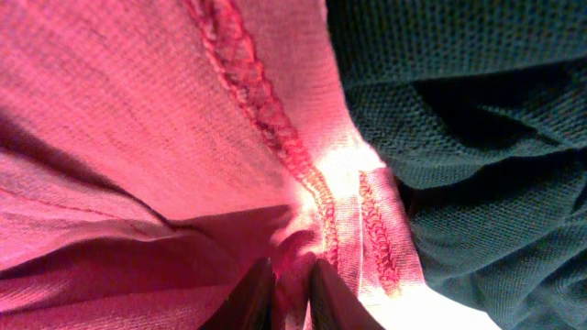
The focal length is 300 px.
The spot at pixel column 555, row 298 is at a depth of 10.8 cm.
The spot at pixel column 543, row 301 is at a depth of 11.8 cm.
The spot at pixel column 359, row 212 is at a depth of 8.3 cm.
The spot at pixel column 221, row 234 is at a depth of 8.9 cm.
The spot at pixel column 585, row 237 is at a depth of 8.3 cm.
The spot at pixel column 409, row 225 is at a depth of 8.7 cm.
